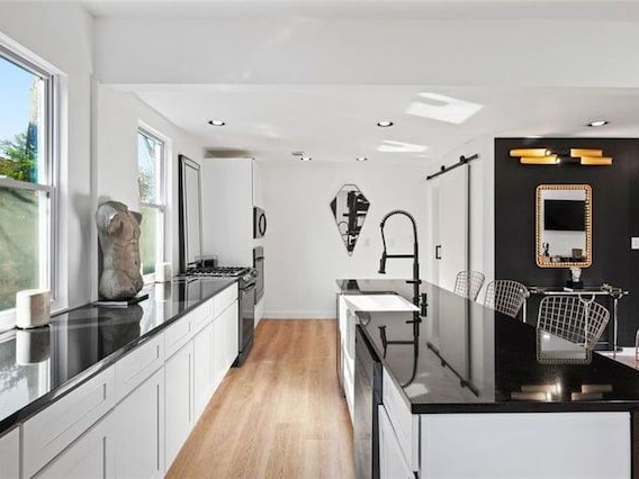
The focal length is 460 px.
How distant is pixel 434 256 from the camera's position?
23.2 feet

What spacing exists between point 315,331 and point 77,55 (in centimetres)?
446

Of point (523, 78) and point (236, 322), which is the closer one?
point (523, 78)

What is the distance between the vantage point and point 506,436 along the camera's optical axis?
1149 millimetres

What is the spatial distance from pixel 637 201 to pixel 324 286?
4152 millimetres

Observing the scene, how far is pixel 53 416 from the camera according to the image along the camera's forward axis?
1.26 metres

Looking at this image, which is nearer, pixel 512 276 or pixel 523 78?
pixel 523 78

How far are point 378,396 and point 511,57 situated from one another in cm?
217

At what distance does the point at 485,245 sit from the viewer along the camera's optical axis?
5.11 metres

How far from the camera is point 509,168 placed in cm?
515

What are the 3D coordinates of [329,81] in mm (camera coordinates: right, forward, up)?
(57, 2763, 951)

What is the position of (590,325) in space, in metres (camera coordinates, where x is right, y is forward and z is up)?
(1.55, 2.66, -0.49)

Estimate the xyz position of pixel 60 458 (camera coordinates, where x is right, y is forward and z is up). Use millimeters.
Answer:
(-737, 1292, -622)

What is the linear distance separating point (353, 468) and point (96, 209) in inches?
83.4

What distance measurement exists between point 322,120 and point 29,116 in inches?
101

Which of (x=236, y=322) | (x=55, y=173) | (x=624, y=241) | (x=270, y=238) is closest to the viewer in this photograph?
(x=55, y=173)

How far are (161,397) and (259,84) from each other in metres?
1.83

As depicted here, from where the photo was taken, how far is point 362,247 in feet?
23.5

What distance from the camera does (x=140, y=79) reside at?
2.77 m

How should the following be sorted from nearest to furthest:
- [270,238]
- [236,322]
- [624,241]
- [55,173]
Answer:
[55,173]
[236,322]
[624,241]
[270,238]

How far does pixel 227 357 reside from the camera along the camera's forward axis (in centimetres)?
399

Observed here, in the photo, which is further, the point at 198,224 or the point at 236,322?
the point at 198,224

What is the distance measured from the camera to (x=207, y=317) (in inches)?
128
